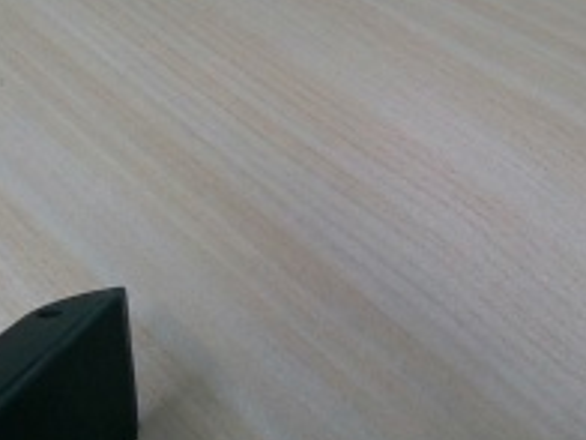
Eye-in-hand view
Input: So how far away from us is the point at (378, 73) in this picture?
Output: It's about 13.1 cm away.
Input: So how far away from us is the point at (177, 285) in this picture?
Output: It's about 11.0 cm away.
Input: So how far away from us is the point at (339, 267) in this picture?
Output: It's about 10.9 cm away.
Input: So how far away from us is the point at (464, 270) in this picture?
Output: It's about 10.6 cm away.
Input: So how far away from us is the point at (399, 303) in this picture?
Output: It's about 10.5 cm away.
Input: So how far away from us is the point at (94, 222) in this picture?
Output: It's about 11.8 cm away.
